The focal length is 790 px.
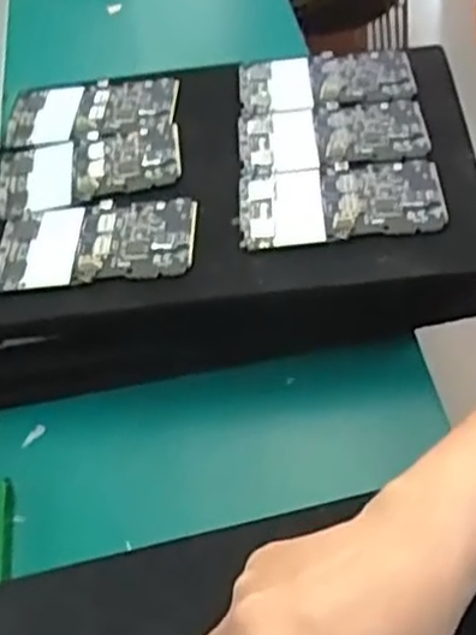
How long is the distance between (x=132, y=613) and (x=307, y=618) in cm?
11.6

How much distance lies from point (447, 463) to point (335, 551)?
6.2cm

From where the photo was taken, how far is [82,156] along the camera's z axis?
56.7 cm

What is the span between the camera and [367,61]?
0.583m

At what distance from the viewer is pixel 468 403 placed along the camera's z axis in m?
2.289

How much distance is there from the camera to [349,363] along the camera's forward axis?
1.695 ft

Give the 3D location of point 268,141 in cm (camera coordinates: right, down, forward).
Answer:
(2.1, -12.2, 54.0)

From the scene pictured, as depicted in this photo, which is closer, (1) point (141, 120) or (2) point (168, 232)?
(2) point (168, 232)

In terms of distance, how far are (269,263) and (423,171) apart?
122 millimetres

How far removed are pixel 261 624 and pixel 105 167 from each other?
1.160 ft

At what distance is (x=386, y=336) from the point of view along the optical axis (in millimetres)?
508

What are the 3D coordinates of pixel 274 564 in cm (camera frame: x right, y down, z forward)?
(1.5, 9.9, 31.8)

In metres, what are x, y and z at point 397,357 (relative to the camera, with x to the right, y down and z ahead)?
(0.105, 0.027, 0.512)

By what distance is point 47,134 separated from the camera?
58.8 centimetres

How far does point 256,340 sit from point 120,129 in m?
0.194

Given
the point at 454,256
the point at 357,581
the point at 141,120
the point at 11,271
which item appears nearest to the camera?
the point at 357,581

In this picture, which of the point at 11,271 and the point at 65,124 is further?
the point at 65,124

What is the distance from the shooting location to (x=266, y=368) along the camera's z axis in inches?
20.72

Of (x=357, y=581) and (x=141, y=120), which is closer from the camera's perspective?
(x=357, y=581)

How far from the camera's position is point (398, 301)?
1.560ft

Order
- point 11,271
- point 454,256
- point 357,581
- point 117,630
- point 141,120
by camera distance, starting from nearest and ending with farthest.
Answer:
point 357,581 < point 117,630 < point 454,256 < point 11,271 < point 141,120

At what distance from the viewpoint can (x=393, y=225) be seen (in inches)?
18.89

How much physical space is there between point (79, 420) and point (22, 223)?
0.136m
